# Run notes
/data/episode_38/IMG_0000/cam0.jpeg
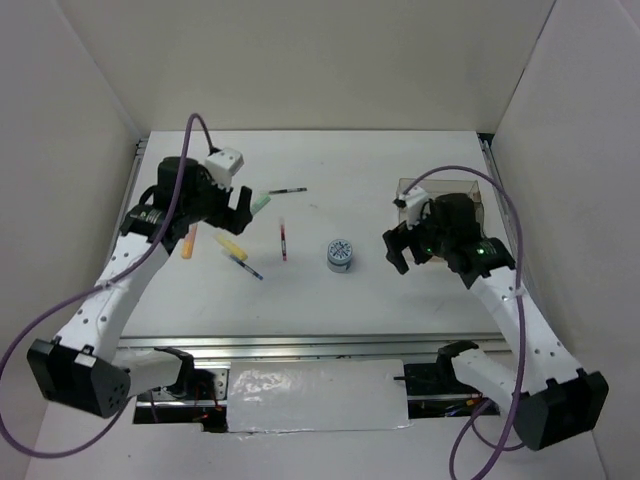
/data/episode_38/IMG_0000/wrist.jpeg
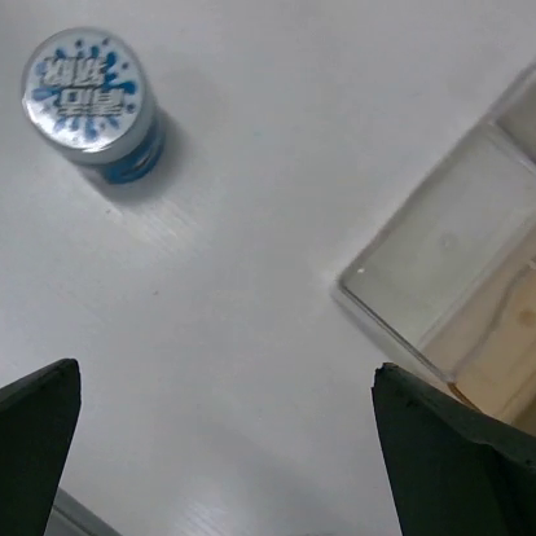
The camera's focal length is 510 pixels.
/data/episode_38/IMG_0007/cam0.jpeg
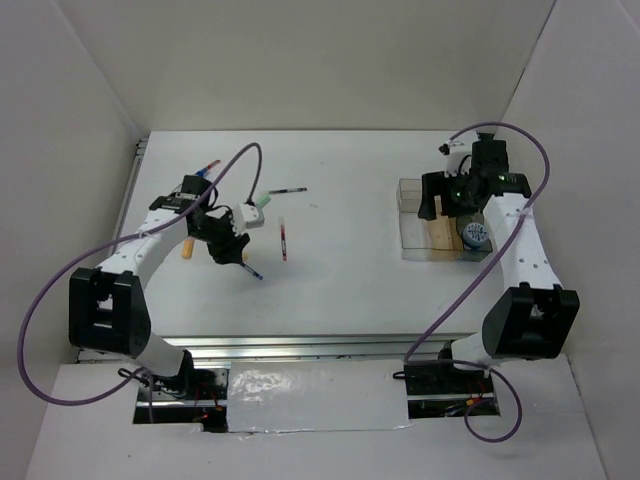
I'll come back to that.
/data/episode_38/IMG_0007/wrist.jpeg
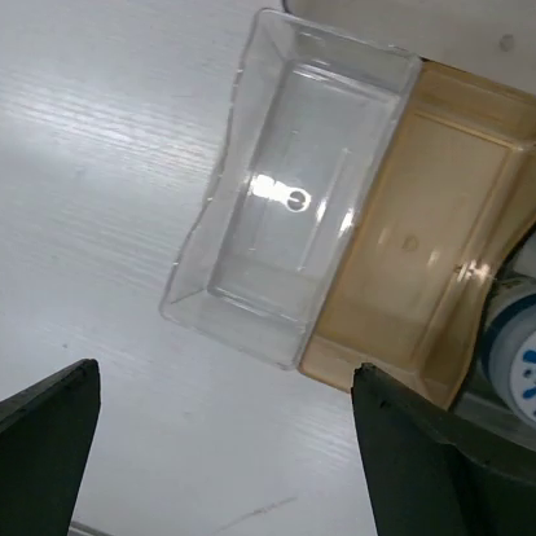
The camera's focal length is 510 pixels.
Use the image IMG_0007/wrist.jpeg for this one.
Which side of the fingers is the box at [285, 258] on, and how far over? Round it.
3 cm right

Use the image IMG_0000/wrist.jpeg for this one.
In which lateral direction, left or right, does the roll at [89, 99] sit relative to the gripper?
left

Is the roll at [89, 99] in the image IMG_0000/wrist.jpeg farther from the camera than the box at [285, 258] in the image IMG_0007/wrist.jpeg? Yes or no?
no

